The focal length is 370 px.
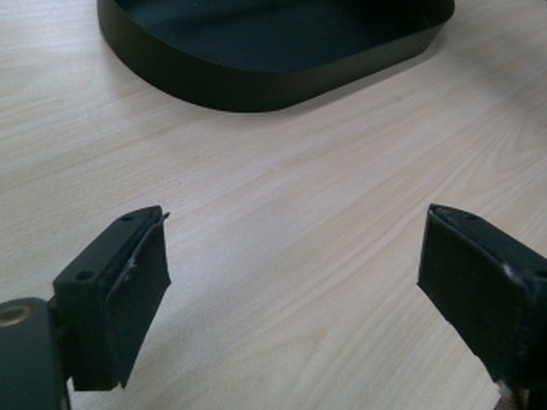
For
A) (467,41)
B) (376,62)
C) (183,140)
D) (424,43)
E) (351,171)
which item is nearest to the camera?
(183,140)

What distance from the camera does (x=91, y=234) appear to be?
146mm

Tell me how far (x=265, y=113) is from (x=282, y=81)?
24 mm

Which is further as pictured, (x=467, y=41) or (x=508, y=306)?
(x=467, y=41)

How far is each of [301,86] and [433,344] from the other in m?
0.148

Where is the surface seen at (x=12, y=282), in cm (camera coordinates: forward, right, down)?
(12.8, -9.3, 2.8)

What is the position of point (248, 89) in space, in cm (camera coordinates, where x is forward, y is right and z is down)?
(19.3, -1.3, -6.0)

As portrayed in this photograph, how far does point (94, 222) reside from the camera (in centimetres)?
14.9

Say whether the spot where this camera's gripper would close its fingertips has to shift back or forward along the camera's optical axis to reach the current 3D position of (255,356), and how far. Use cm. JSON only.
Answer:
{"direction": "forward", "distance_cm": 2.9}

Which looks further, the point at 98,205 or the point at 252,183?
the point at 252,183

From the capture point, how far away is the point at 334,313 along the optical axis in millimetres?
163

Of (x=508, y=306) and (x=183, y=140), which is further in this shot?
(x=183, y=140)

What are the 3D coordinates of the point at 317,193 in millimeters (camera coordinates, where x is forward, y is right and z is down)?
(195, 22, -6)

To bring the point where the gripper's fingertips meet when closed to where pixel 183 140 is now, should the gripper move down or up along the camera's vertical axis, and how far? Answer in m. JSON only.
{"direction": "up", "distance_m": 0.040}

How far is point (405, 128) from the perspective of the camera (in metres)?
0.248

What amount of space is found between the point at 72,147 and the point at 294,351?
131 millimetres

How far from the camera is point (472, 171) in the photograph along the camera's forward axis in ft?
0.812

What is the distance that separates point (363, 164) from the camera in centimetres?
21.8

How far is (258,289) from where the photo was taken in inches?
6.21

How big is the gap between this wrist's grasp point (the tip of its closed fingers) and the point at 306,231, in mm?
68

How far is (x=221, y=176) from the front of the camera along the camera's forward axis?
0.594 feet

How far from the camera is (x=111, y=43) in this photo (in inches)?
7.76

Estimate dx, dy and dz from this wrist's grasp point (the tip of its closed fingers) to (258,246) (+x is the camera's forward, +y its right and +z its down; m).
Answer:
(0.054, -0.012, 0.011)

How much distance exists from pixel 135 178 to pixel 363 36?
21.8 cm

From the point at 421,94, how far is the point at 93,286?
272 mm

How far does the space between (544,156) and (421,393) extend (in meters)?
0.224

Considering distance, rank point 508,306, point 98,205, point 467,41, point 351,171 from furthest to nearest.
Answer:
point 467,41, point 351,171, point 98,205, point 508,306
